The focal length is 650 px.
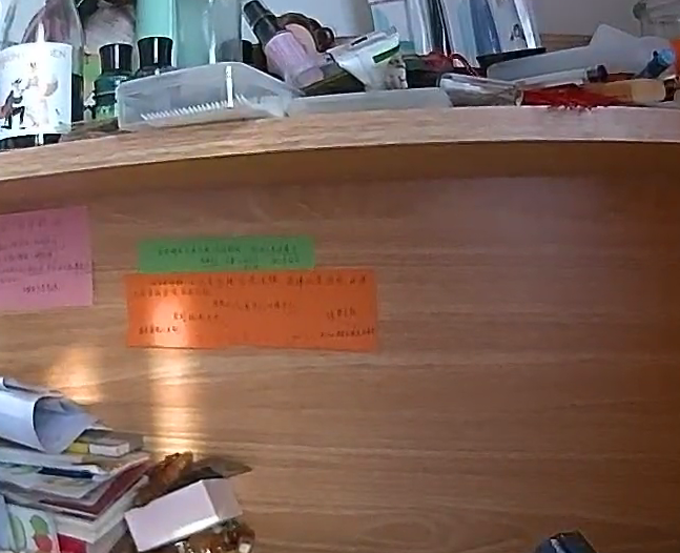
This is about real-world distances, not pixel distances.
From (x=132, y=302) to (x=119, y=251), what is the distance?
0.043m

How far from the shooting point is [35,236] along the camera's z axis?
0.521 m

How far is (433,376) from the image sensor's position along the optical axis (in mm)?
488

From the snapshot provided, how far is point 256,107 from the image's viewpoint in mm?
261

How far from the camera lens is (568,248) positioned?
0.465 m

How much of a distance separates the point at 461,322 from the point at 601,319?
109 mm

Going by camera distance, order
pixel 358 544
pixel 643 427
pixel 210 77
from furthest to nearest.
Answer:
pixel 358 544, pixel 643 427, pixel 210 77

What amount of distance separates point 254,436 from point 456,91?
33.9cm

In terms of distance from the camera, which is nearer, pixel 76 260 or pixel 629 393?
pixel 629 393

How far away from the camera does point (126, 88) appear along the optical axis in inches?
10.51

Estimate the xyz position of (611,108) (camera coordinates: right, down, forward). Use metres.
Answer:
(0.113, -0.072, 0.249)

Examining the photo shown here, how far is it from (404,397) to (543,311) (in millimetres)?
126

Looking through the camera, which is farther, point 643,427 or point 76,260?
point 76,260

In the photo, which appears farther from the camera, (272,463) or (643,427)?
(272,463)

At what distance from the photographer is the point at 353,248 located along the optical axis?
1.598 feet

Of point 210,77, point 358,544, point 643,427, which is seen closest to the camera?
point 210,77

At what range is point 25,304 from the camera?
1.734 ft

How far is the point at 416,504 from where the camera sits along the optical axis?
1.627ft

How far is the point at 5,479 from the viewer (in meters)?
0.409

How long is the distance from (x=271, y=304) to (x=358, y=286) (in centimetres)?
6.9

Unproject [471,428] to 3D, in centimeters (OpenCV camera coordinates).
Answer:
(10.3, 11.4, 48.6)

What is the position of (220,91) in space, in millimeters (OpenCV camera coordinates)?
(-47, -76, 254)

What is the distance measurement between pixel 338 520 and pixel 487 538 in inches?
4.87
